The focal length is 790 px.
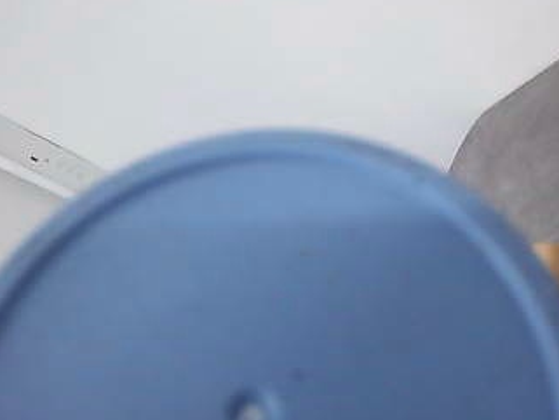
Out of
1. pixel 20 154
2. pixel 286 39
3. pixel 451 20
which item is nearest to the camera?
pixel 451 20

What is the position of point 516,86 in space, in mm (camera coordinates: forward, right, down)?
(842, 257, -134)

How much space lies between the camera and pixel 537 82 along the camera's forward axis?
847 mm

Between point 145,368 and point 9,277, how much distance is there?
1.7cm

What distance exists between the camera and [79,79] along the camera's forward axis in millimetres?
1003

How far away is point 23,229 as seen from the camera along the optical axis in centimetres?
111.7

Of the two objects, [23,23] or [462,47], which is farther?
[23,23]

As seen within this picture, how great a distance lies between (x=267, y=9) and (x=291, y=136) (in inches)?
30.37

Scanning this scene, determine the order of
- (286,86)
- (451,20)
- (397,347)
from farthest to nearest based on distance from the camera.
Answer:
(286,86) → (451,20) → (397,347)

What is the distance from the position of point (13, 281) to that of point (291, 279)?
0.093ft

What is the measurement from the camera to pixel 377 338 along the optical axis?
7.9 centimetres

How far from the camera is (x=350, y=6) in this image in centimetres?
79.3

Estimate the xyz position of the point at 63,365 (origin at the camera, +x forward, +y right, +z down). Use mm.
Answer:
(81, -22, 15)

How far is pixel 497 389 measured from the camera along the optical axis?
77 millimetres

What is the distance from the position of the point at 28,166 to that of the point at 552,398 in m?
1.083

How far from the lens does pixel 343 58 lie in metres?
0.862

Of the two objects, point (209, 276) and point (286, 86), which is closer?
point (209, 276)

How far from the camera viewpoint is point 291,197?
0.084 metres

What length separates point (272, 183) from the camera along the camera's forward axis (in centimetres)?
8.4

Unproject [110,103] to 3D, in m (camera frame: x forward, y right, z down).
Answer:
(1.029, -0.219, -0.138)

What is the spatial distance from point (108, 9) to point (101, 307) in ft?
2.809

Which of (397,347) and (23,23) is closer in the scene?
(397,347)
